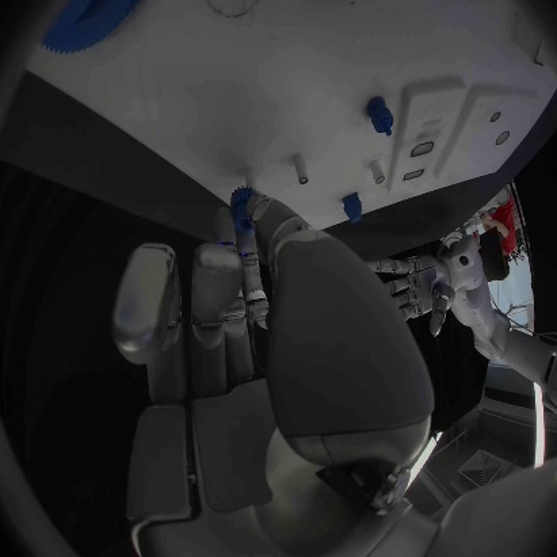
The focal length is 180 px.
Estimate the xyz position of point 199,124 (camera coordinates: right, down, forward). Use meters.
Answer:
(-0.046, -0.071, 0.085)

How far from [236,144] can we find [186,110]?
0.04m

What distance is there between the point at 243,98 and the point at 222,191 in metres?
0.07

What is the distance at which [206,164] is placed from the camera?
0.372 ft

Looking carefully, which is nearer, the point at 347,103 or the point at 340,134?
the point at 347,103

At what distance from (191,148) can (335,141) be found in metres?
0.10

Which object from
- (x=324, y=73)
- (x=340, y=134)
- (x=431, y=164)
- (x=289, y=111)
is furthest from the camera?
(x=431, y=164)

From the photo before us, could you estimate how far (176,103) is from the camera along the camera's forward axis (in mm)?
69

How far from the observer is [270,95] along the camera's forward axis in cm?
7.9

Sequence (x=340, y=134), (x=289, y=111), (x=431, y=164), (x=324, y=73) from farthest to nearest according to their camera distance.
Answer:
(x=431, y=164) > (x=340, y=134) > (x=289, y=111) > (x=324, y=73)

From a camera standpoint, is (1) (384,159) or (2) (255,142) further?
(1) (384,159)

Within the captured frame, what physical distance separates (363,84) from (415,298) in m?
0.28

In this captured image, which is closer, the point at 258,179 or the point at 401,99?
the point at 401,99

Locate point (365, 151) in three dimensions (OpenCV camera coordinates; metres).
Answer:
(0.072, -0.085, 0.126)

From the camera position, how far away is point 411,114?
0.08 metres

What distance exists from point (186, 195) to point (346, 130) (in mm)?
135

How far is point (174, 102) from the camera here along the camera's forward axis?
2.68 inches

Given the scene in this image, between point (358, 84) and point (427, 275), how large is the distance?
0.28m

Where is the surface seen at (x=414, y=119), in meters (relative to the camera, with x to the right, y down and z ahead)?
(0.097, -0.090, 0.088)

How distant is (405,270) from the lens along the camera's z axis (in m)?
0.26

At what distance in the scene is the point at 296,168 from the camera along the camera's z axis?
0.13 meters

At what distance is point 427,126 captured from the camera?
0.300ft

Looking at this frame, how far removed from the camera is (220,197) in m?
0.15
